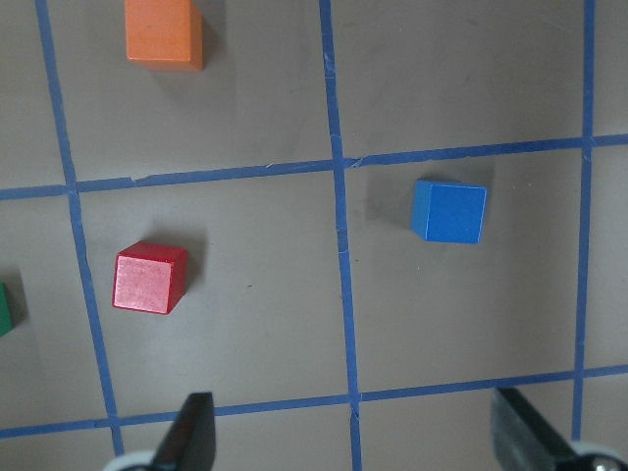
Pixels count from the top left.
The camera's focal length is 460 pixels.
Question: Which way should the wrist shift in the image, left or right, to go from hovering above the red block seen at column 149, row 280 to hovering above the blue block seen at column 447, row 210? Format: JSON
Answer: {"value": "right"}

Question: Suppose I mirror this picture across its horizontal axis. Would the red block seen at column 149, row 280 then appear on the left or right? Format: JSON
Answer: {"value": "left"}

